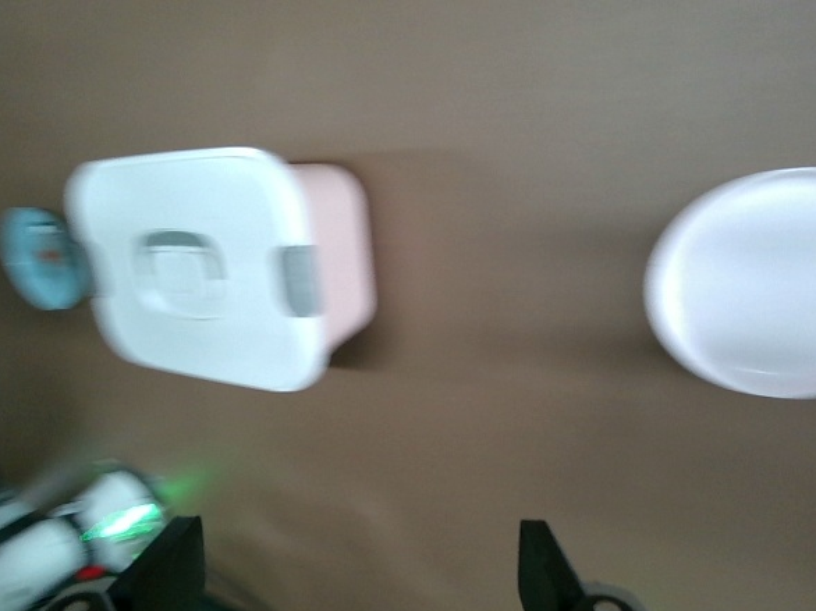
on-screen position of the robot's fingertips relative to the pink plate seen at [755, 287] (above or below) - below
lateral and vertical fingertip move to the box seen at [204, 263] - 0.187 m left, then 0.089 m up
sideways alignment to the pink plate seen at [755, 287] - 0.305 m right
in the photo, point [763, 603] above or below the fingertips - below
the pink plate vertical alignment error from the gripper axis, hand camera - 0.068 m up
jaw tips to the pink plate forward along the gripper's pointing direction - 0.285 m
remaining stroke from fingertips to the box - 0.394 m
